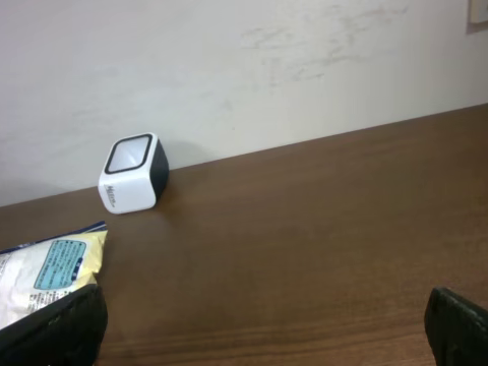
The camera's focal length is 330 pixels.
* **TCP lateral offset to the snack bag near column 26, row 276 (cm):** 24.5 to the left
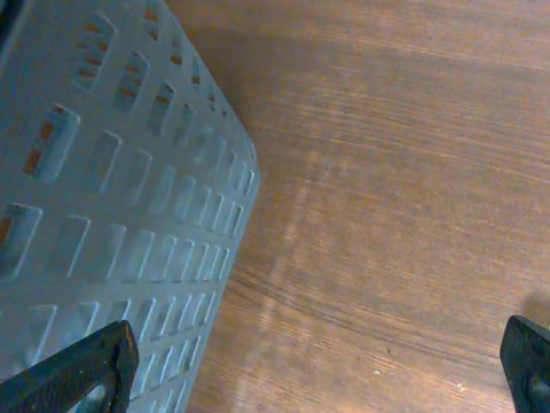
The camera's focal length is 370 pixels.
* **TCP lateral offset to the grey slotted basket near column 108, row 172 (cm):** 9.0 to the left
